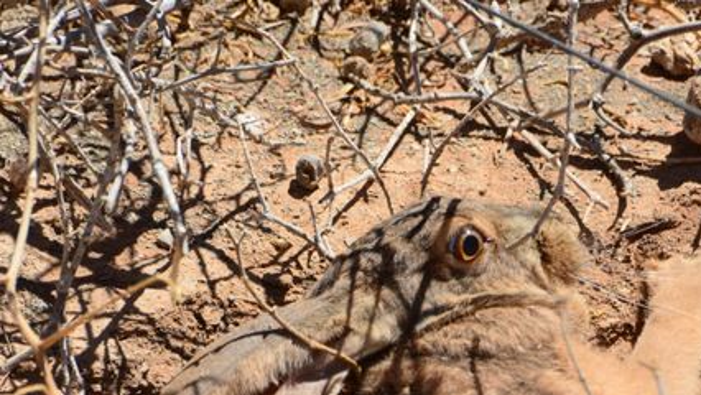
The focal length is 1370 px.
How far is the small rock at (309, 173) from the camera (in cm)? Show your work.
Edges: (309, 155), (309, 190)
Actual size ≈ 16.8 cm
Size in pixels = 190 − 155 = 35 px
Distance from the camera = focal length × actual size ÷ size in pixels = 1370 × 16.8 ÷ 35 = 657.6 cm
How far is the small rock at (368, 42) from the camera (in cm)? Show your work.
Edges: (349, 40), (387, 39)
Actual size ≈ 20.1 cm
Size in pixels = √((387 − 349)² + (40 − 39)²) = 38 px
Distance from the camera = focal length × actual size ÷ size in pixels = 1370 × 20.1 ÷ 38 = 724.7 cm
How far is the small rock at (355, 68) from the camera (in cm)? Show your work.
Edges: (341, 67), (373, 67)
Actual size ≈ 16.4 cm
Size in pixels = 373 − 341 = 32 px
Distance from the camera = focal length × actual size ÷ size in pixels = 1370 × 16.4 ÷ 32 = 702.1 cm
